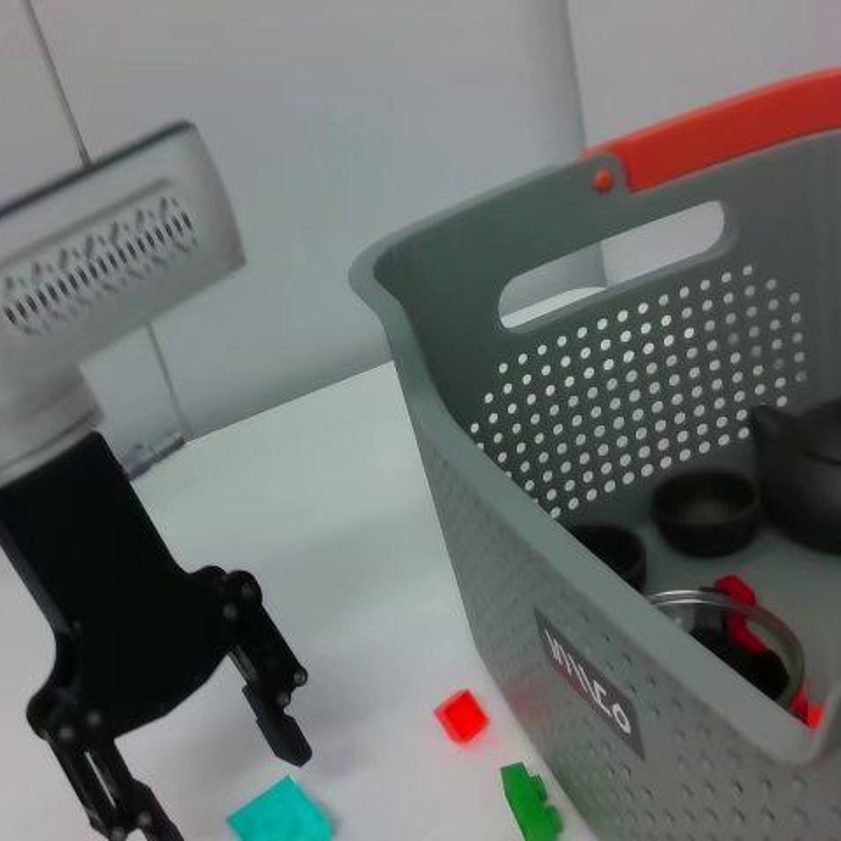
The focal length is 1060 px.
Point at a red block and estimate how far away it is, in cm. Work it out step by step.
Location: (459, 713)
Edges: (445, 728), (480, 704)
Apparent size = √((480 − 445)² + (728 − 704)²) = 42 px
Real size ≈ 1.9 cm
Distance from the camera = focal length × real size / apparent size = 1060 × 1.9 / 42 = 48.0 cm
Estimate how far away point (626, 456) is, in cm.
50.2
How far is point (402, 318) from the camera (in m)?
0.361
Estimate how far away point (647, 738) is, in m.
0.288
